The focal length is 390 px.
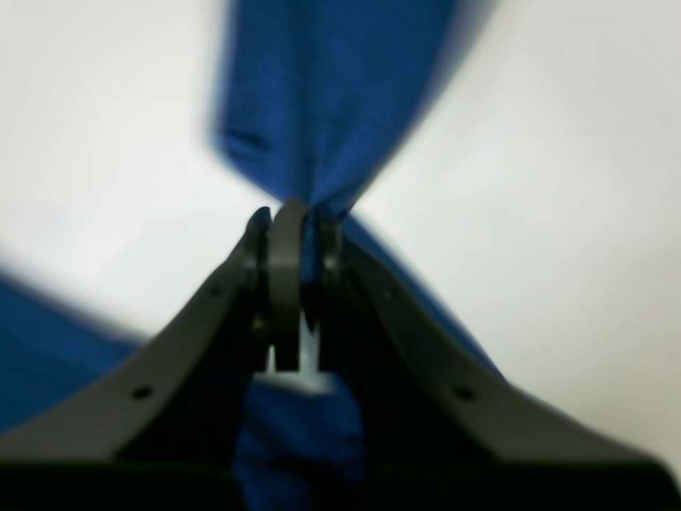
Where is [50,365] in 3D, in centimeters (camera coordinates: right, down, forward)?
(-11.2, 4.2, 14.4)

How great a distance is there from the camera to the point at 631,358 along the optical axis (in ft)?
0.57

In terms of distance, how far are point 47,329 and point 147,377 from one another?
0.403ft

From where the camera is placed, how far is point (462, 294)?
0.17 meters

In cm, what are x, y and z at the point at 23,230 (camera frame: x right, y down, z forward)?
(-13.1, -1.0, 15.4)

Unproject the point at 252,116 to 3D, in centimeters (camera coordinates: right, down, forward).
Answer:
(-3.4, -5.3, 14.7)

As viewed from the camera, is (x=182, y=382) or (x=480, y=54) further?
(x=480, y=54)

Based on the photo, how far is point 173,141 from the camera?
0.15 m

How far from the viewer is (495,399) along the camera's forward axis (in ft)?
0.19

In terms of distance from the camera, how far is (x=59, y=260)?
155 millimetres

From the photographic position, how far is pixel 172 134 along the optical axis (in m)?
0.15

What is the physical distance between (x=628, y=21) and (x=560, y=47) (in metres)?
0.03

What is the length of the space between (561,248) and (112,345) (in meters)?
0.19

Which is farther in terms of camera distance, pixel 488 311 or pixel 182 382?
pixel 488 311

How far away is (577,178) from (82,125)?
20.4cm

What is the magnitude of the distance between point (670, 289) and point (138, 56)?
0.797ft

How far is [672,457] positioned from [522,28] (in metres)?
0.20

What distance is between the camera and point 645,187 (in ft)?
0.55

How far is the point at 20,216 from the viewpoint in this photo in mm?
153

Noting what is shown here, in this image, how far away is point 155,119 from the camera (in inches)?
6.07
